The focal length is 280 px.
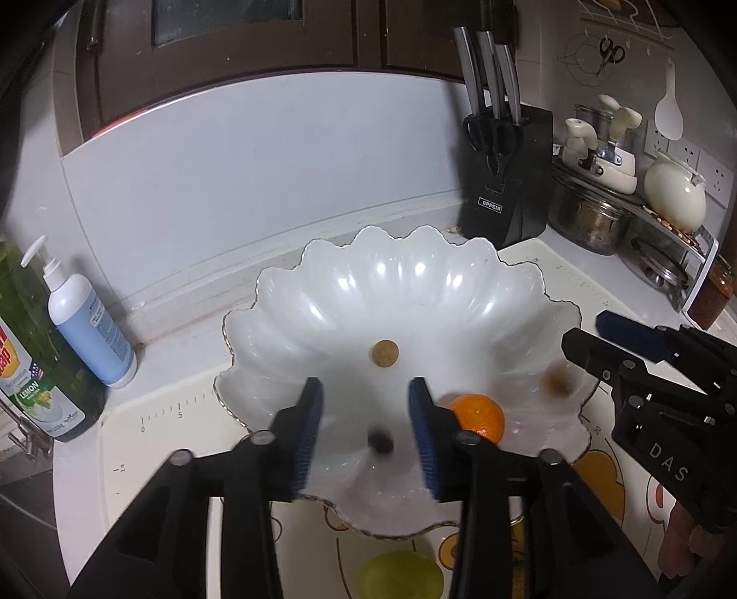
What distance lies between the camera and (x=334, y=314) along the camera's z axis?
27.7 centimetres

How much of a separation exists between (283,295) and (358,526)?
0.655 feet

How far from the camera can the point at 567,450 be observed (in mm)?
121

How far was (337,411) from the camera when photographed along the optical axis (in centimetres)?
21.1

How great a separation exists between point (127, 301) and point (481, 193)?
495 millimetres

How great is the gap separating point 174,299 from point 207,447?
17.6cm

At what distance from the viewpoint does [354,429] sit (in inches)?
7.84

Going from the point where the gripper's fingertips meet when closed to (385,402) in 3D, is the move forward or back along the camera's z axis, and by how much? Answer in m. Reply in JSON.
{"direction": "forward", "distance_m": 0.086}

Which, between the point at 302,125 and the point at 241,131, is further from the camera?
the point at 302,125

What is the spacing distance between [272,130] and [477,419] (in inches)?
12.53

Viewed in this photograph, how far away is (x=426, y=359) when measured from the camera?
0.250 meters

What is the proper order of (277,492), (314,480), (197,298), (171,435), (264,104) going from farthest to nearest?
(197,298) → (264,104) → (171,435) → (314,480) → (277,492)

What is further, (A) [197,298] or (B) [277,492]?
(A) [197,298]

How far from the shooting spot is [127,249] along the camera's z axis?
22.0cm

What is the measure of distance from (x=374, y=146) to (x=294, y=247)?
0.163m

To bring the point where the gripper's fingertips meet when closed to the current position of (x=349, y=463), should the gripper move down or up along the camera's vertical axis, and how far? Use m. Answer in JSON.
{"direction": "down", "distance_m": 0.066}

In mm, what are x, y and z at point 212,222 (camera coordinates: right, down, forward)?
(-166, -99, 265)

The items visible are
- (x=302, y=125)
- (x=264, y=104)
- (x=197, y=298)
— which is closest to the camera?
(x=264, y=104)

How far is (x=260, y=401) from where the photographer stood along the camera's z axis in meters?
0.181

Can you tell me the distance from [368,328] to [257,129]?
23.6 cm

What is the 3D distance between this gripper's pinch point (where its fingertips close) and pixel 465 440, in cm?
6.2

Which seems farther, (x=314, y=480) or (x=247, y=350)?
(x=247, y=350)

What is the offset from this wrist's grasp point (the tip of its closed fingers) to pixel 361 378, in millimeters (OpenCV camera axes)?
(-3, 20, 105)

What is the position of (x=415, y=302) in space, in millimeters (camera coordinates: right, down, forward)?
(52, -12, 292)

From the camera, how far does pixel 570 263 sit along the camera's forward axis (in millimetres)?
374

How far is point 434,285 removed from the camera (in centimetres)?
29.2

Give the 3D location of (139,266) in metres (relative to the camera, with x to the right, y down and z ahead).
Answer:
(-0.250, -0.052, 0.238)
